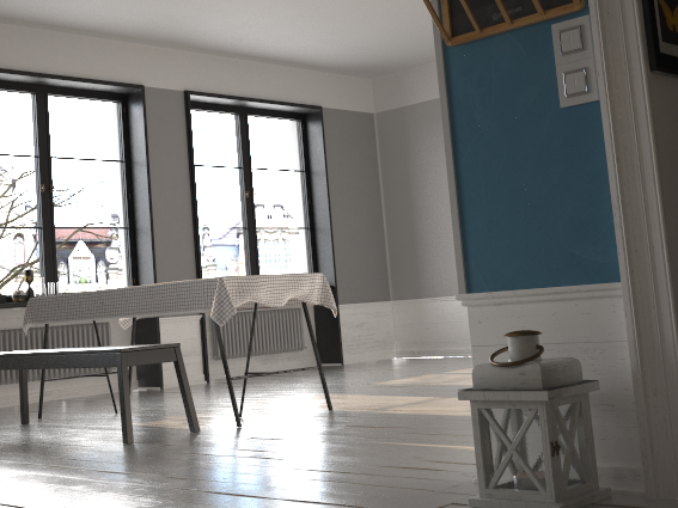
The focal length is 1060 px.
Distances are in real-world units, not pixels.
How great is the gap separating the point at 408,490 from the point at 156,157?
6221 mm

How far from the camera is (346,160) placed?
36.2 ft

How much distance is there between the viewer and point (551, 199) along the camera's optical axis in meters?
3.26

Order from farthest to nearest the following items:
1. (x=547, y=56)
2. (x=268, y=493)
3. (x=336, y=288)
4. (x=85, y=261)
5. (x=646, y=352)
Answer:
1. (x=85, y=261)
2. (x=336, y=288)
3. (x=268, y=493)
4. (x=547, y=56)
5. (x=646, y=352)

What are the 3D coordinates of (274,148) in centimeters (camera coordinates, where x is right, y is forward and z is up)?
(-335, 5463, 546)

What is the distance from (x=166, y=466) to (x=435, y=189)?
23.2ft

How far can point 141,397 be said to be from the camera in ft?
26.6

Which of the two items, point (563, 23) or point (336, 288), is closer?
point (563, 23)

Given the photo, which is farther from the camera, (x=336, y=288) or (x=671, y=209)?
(x=336, y=288)

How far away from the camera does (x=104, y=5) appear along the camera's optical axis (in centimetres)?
787

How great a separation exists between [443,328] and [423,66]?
270cm

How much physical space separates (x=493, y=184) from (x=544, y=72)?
0.39 m

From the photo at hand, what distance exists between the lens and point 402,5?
8.68m

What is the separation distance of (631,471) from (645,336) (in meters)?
0.39

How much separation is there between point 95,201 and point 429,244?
3680 cm

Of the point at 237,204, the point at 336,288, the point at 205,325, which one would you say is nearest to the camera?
the point at 205,325

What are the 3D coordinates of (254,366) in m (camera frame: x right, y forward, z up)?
(-0.82, 10.16, -1.07)

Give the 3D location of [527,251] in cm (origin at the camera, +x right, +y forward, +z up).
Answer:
(58, 332, 1)

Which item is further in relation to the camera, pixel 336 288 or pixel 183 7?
pixel 336 288

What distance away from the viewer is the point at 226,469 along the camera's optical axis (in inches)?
161

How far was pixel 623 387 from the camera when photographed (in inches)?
123

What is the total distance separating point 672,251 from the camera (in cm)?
302

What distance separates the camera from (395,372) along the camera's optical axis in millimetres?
9028
